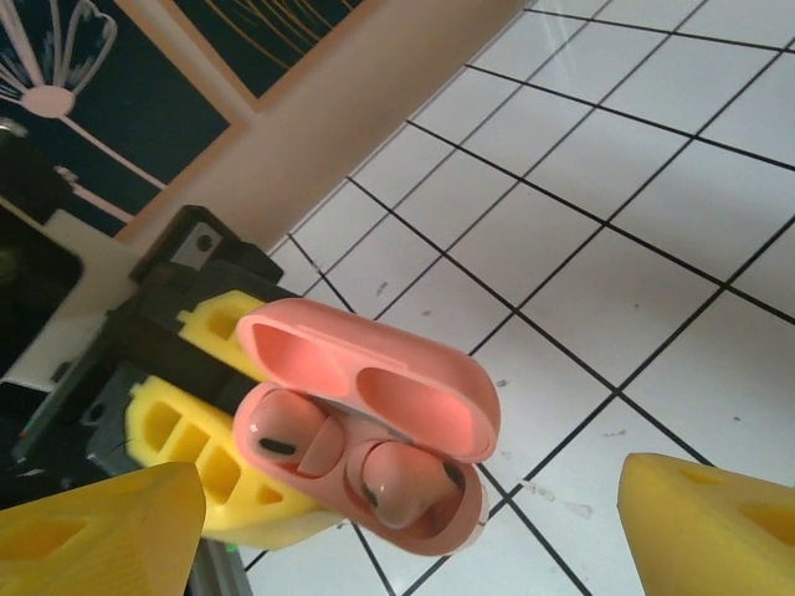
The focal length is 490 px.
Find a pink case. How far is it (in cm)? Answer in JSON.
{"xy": [390, 384], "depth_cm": 9.8}
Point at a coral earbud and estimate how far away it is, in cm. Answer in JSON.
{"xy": [404, 478], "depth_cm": 8.9}
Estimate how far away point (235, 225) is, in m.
0.635
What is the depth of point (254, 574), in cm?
38.2
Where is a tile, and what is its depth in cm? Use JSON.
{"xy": [619, 298], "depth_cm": 35.3}
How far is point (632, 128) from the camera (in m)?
0.425
